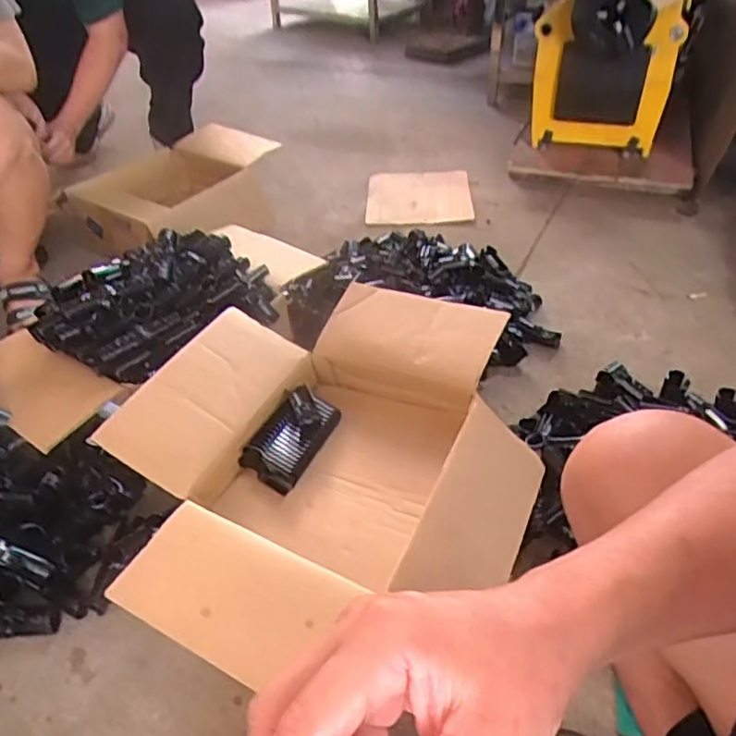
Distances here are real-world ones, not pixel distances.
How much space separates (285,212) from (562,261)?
73.1 cm

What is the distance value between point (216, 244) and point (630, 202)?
1020 mm

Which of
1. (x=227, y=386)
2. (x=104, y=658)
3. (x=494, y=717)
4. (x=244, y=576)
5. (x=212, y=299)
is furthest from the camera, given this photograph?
(x=212, y=299)

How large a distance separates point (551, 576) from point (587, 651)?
1.31 inches

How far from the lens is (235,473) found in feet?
2.793

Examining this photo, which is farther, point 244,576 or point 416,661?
point 244,576

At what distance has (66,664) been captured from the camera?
76.6 cm

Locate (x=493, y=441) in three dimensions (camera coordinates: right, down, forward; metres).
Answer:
(0.157, 0.092, 0.810)

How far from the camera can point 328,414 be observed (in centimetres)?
91.1

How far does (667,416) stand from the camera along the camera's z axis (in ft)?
1.444

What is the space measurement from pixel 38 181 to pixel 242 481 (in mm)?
814

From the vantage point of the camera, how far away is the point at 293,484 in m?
0.839

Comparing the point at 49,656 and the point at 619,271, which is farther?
the point at 619,271

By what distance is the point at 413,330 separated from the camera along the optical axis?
910 millimetres

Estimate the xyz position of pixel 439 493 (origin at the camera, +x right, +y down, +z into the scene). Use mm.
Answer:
(83, 146, 750)

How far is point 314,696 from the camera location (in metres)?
0.234

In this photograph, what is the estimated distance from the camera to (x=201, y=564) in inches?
27.34

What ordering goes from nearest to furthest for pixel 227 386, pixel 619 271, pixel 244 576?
pixel 244 576
pixel 227 386
pixel 619 271

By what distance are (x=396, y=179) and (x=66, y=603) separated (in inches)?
56.59

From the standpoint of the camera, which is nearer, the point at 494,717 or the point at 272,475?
the point at 494,717

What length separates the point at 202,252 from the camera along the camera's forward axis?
1.118m

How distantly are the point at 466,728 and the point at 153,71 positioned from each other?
7.310 ft

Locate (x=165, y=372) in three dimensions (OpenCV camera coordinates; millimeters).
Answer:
(-277, 6, 885)
